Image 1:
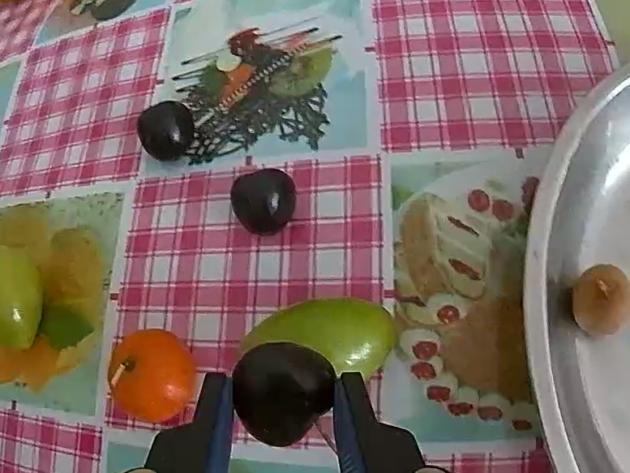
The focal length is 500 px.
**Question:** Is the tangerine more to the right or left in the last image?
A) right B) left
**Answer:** B

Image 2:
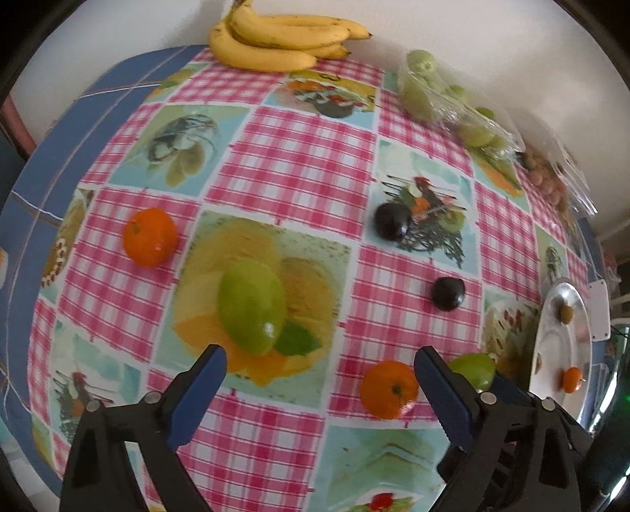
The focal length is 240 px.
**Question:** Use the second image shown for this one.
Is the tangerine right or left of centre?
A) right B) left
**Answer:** B

